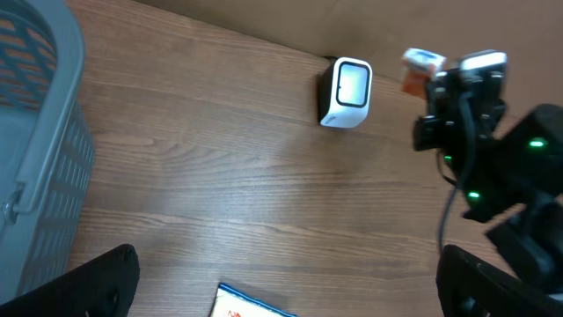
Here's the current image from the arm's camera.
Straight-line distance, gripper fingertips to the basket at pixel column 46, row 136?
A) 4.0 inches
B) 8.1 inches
B) 8.1 inches
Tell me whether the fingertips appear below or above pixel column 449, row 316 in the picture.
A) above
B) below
A) above
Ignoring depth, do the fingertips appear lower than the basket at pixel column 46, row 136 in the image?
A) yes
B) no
A) yes
